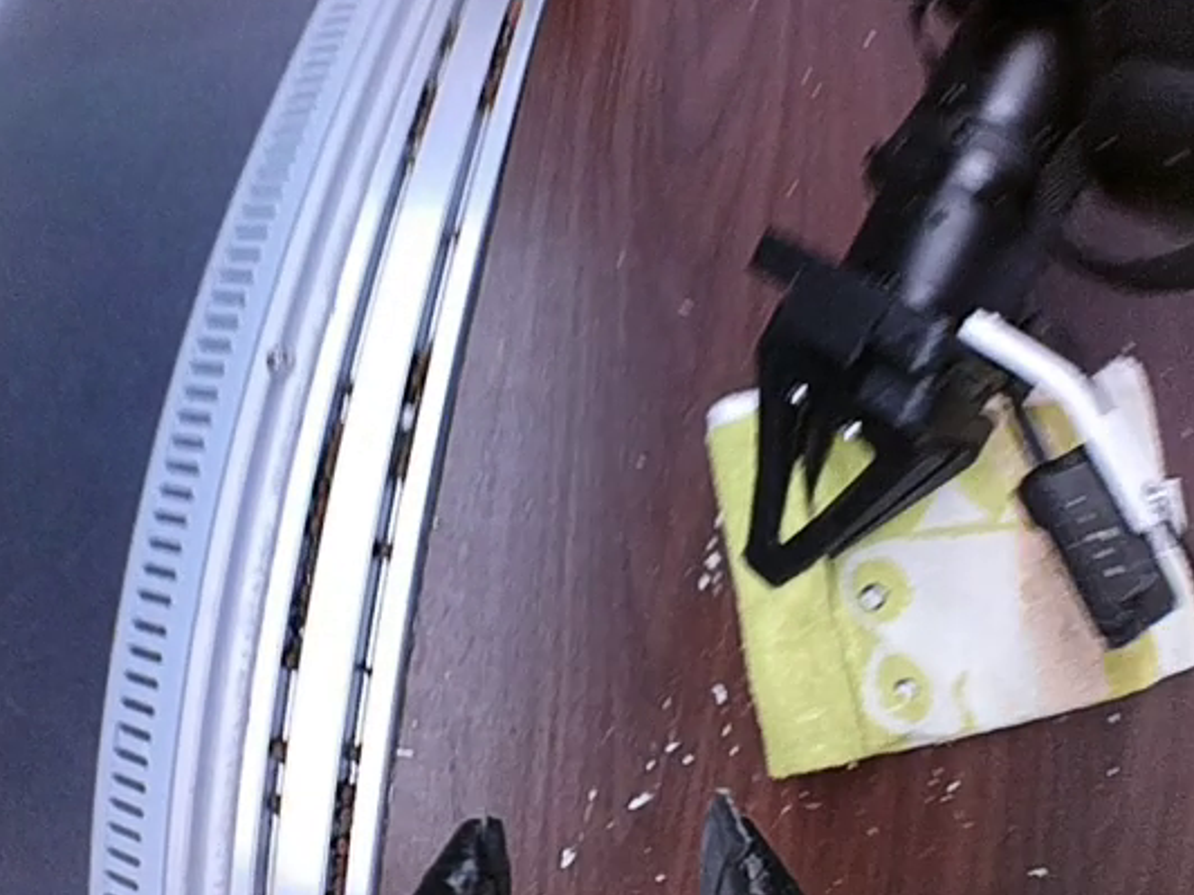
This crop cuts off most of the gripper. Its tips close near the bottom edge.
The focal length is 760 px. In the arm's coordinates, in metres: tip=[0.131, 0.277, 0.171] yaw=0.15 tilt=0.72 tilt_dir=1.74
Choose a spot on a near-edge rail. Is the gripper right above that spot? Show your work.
Near-edge rail: pixel (317, 586)
Going straight down, the gripper lands at: (615, 746)
Gap right in the image ~ -0.111 m
Gap up in the image ~ 0.057 m
Image right, in the arm's axes = (cos(yaw), sin(yaw)) = (cos(0.15), sin(0.15)) = (0.989, 0.149)
Image up, in the arm's axes = (-sin(yaw), cos(yaw)) = (-0.149, 0.989)
Move = gap right * image right + gap up * image up = -0.111 * (0.989, 0.149) + 0.057 * (-0.149, 0.989) = (-0.118, 0.040) m
New position = tip + move = (0.131, 0.277) + (-0.118, 0.040) = (0.013, 0.317) m
Distance to move = sqrt((-0.118)**2 + 0.040**2) = 0.125 m
Lined up (within 0.02 m)? 0.125 >= 0.02, so no
